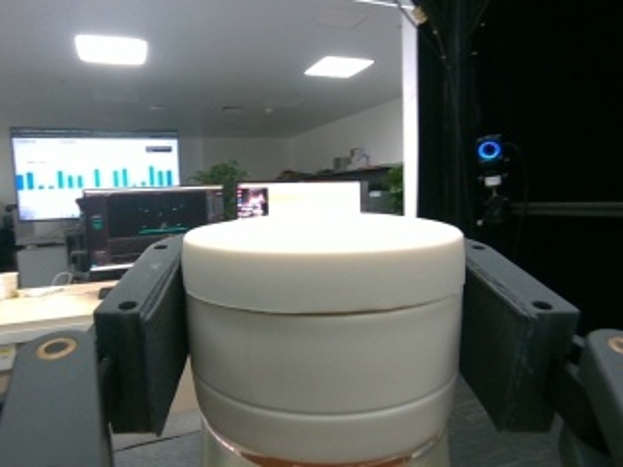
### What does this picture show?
A gripper holds a round container with a white top in an office-like room with screens, plants and ceiling lights.

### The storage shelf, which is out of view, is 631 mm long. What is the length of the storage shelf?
The storage shelf is 631 mm long.

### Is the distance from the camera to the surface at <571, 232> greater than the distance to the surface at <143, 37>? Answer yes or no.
No

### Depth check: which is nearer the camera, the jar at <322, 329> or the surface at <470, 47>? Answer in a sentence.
The jar at <322, 329> is in front.

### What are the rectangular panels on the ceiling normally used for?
Lighting the room

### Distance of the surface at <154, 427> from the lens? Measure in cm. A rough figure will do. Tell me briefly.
7 cm, roughly.

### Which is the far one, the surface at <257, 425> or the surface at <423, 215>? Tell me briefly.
The surface at <423, 215>, I'd say.

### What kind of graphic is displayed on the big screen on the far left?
A blue bar chart

